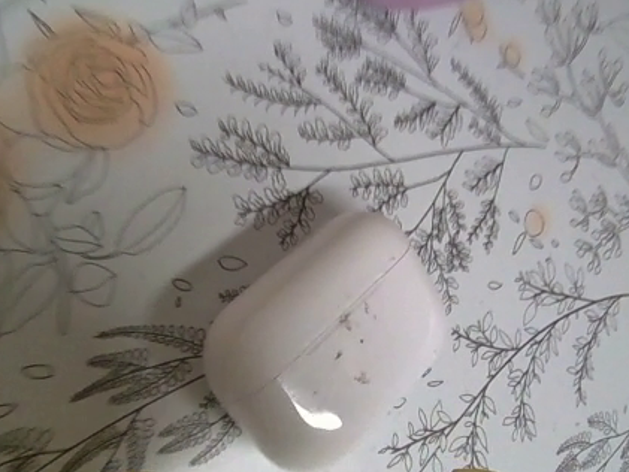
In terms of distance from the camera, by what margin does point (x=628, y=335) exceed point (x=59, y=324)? about 9.7 centimeters
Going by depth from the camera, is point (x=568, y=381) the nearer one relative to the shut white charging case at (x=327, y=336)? no
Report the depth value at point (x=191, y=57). about 13.8 centimeters
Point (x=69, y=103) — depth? about 12.3 centimeters
